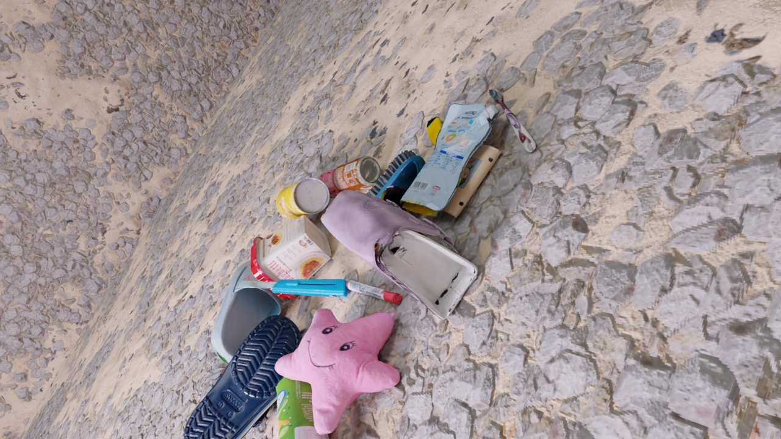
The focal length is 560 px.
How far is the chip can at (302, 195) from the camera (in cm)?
113.6
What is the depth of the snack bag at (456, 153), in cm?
82.6
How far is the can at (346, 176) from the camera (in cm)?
108.7
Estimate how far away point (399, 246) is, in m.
0.71
